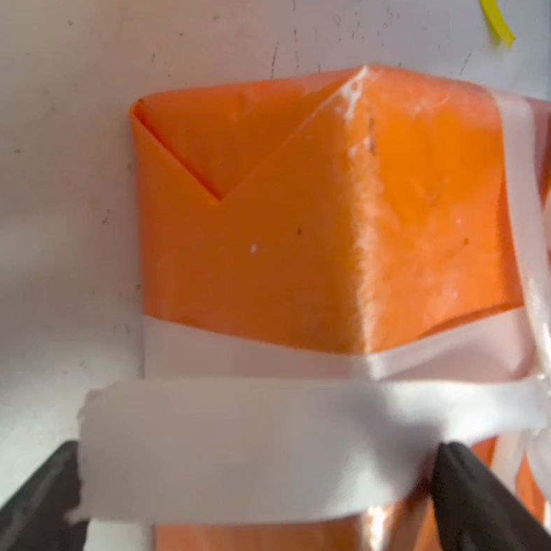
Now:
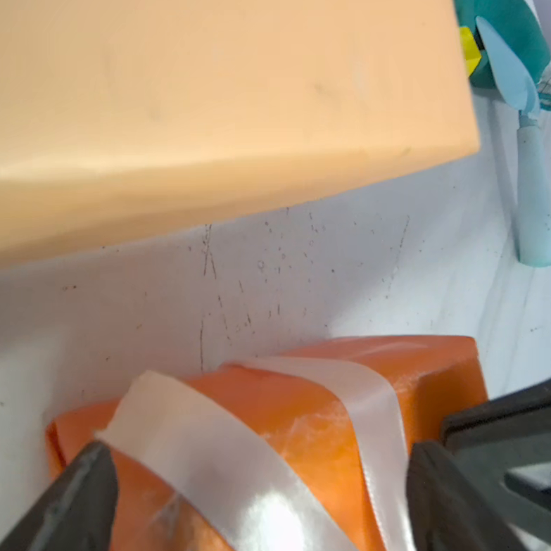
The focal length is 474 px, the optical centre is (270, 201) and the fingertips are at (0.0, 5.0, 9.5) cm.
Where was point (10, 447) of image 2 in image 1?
[74, 73]
